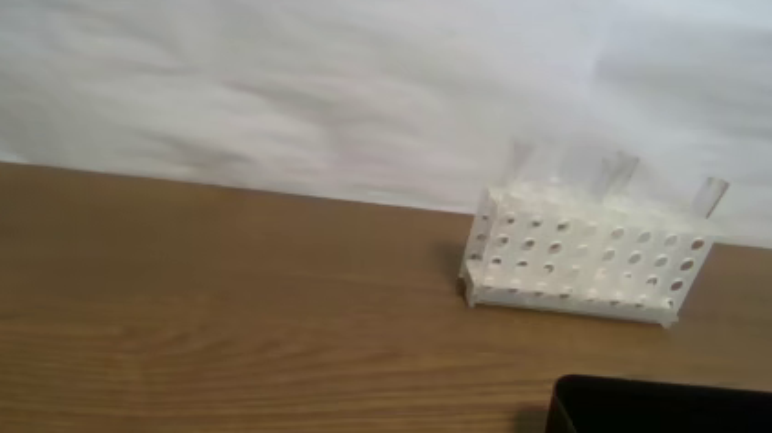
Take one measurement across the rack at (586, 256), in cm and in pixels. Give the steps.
True span ≈ 18.4 cm
Edge pixels: (475, 223), (710, 246)
Apparent span = sqrt((710 - 475)^2 + (246 - 223)^2) = 236 px
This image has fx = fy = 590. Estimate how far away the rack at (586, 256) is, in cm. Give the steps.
Depth = focal length * true span / apparent span = 590 * 18.4 / 236 = 46.0 cm
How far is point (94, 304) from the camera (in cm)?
42.5
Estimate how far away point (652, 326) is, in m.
0.501
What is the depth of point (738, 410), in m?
0.358
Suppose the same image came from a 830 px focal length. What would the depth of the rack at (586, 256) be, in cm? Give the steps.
Depth = focal length * true span / apparent span = 830 * 18.4 / 236 = 64.7 cm
